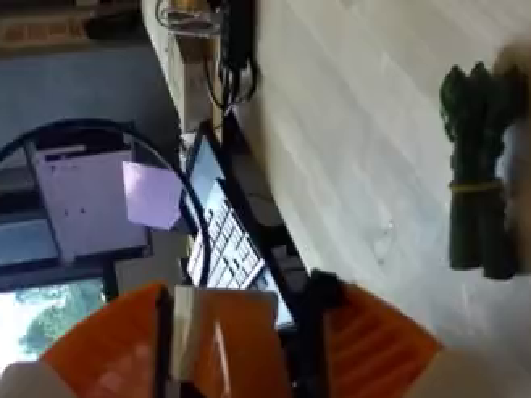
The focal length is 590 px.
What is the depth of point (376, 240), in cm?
44.4
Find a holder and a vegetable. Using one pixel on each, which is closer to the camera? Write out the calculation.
Holder: at (223, 345), depth ≈ 19.4 cm
Vegetable: at (478, 161), depth ≈ 28.2 cm
Compare the depths: 19.4 < 28.2
Closer: holder
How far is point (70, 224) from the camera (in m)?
3.138
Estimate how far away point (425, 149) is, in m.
0.361
